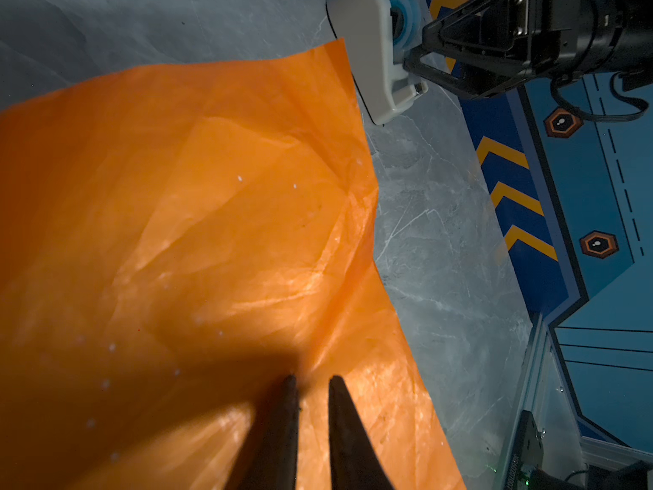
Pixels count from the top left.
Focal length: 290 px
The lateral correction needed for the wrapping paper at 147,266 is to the left.
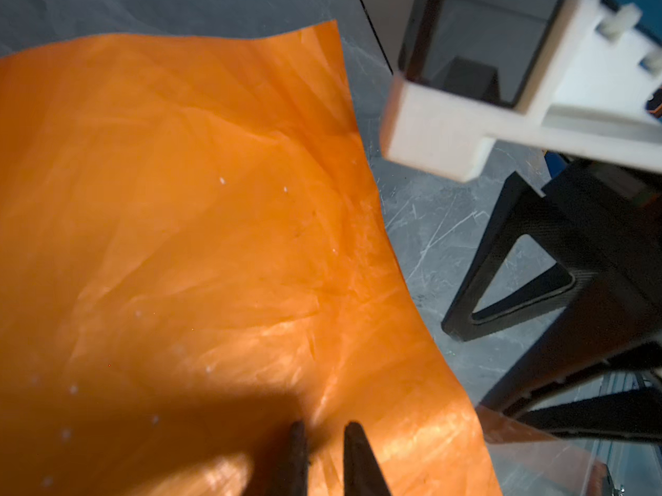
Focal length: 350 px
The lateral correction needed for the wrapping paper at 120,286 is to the left.
